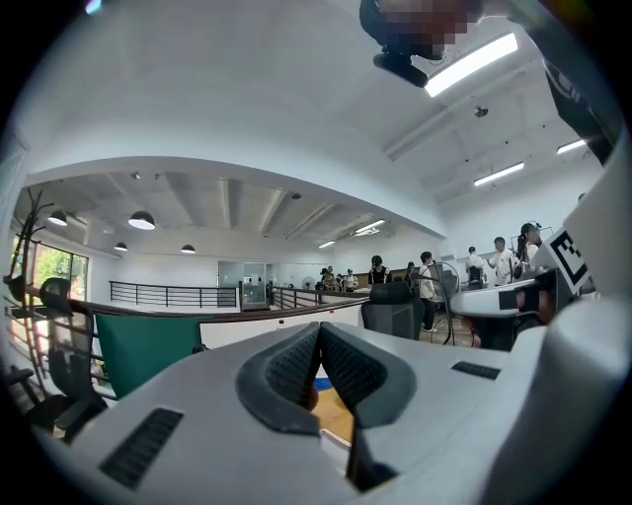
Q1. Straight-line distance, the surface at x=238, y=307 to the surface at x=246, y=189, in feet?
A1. 12.4 ft.

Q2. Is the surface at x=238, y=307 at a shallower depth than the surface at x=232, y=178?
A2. No.

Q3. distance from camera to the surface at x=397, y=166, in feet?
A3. 8.1 ft.

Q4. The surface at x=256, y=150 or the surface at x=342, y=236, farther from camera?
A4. The surface at x=342, y=236.

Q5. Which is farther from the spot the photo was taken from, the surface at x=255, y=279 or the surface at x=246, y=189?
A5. The surface at x=255, y=279.

